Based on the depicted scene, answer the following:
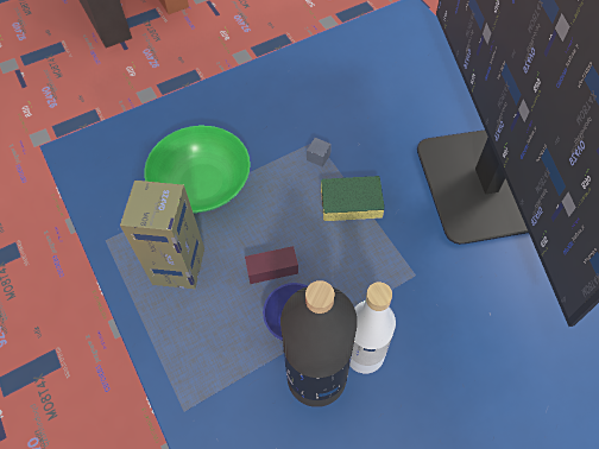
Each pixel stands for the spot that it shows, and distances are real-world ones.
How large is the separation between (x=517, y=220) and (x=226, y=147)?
1.709 feet

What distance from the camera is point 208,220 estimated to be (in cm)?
103.5

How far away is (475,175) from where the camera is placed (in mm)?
1060

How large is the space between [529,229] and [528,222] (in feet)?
0.035

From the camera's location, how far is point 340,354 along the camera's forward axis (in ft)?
2.275

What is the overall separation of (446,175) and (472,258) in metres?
0.160

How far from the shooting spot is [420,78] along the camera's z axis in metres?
1.183

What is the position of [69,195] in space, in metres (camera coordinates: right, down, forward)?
(-0.395, -0.051, 1.064)

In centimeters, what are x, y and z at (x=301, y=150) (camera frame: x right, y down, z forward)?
(0.3, -13.6, 110.2)

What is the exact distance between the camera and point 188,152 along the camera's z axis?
1085 mm

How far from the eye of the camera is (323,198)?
1013 millimetres

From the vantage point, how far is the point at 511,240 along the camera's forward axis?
3.306 feet

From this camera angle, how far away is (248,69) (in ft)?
3.938

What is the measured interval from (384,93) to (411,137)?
11.6 cm

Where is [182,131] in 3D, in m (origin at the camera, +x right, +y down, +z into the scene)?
(-0.206, -0.164, 1.067)

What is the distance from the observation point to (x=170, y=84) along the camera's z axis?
230.7cm
